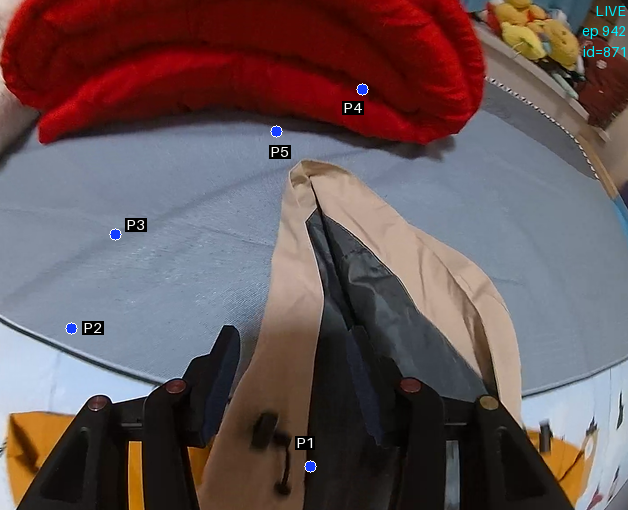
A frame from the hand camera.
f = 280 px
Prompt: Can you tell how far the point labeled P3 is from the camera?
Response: 7.7 in.

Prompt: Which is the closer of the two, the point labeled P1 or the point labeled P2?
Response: The point labeled P1.

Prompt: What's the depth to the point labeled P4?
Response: 9.5 in.

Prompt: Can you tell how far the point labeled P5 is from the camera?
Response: 11.1 in.

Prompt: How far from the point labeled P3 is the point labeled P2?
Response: 3.6 in.

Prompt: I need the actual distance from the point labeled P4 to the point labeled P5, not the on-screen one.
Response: 4.1 in.

